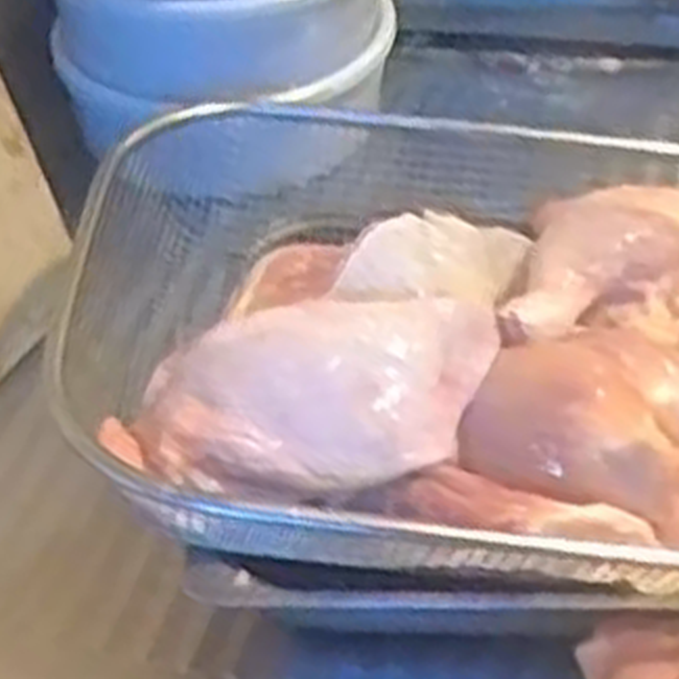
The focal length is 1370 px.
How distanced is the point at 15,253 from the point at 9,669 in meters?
0.219

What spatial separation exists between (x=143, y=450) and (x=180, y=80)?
0.985 ft

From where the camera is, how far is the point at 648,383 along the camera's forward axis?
0.568 metres

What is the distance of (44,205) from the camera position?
70.6 centimetres

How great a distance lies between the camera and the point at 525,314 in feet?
1.911

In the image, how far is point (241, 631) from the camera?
580 millimetres

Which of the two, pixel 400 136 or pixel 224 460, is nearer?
pixel 224 460

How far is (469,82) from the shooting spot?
0.918 m

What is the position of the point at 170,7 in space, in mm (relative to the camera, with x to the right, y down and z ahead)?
(-94, -184, 746)

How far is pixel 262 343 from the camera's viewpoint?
0.527 m

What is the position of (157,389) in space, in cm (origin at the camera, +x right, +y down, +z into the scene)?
(-7.4, 2.0, 55.4)

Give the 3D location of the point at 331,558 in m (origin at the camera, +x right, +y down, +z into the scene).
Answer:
(-0.004, 0.085, 0.540)

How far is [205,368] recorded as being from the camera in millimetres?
536

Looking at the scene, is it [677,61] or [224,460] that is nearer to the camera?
[224,460]

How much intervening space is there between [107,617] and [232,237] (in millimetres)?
201

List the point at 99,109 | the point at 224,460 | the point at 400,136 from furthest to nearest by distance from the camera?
the point at 99,109
the point at 400,136
the point at 224,460

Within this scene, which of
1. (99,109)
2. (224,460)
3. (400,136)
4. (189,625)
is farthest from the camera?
(99,109)

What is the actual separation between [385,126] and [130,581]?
25.9cm

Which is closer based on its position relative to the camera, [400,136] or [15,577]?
[15,577]

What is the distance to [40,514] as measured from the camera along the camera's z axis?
0.634m

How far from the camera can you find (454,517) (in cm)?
52.9

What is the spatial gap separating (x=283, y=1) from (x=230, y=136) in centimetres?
11.2

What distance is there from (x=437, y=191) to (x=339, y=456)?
0.799 ft
